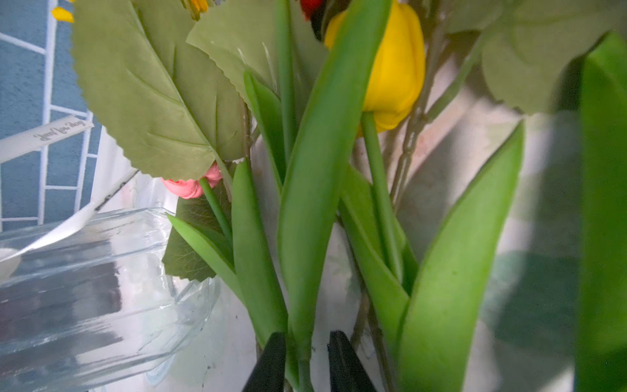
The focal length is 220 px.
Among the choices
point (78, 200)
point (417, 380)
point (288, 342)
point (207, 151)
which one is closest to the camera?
point (417, 380)

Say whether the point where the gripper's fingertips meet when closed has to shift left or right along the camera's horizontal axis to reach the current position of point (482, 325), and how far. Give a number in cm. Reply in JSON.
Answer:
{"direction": "right", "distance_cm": 6.1}

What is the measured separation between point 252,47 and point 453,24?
7.4cm

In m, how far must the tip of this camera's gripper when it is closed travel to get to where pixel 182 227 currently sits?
0.08

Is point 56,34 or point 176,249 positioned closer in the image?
point 176,249

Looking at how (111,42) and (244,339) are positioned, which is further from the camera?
(244,339)

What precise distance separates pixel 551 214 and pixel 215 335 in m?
0.19

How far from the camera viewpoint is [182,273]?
0.12 meters

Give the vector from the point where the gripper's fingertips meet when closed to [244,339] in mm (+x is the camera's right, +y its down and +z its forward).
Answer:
(-42, 32, 52)

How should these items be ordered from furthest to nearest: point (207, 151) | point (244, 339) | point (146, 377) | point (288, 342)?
point (146, 377) → point (244, 339) → point (207, 151) → point (288, 342)

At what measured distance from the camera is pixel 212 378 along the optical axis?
0.557 feet

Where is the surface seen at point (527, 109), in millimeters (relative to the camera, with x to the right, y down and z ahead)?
(66, -28, 66)

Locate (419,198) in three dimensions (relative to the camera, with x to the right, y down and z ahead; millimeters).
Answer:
(43, -4, 85)

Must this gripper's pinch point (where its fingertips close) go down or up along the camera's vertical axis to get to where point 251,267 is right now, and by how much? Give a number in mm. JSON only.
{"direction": "up", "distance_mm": 25}

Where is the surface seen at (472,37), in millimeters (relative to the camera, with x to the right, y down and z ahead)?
(54, -53, 72)

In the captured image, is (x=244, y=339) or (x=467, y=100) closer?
(x=467, y=100)

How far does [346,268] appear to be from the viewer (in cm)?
10.3

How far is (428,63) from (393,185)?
4.0 centimetres

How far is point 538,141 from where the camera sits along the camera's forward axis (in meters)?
0.07

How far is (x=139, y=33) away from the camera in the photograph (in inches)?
3.56

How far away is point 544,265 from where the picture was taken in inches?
2.65

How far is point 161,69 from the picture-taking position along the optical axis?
97 mm

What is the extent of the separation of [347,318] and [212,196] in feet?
0.30

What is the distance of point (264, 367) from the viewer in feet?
0.23

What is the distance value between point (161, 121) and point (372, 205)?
0.329ft

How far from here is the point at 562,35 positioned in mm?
57

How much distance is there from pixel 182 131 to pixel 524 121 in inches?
5.23
